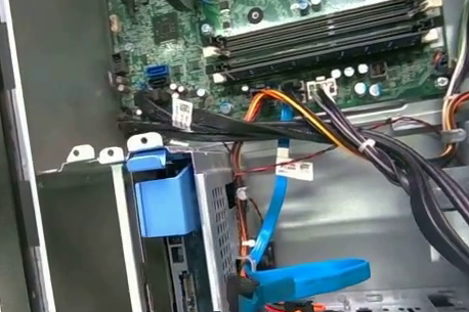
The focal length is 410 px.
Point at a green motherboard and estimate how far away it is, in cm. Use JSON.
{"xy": [287, 6], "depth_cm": 29.9}
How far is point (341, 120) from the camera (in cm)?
24.5
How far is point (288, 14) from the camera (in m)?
0.299
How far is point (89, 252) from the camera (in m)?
0.269
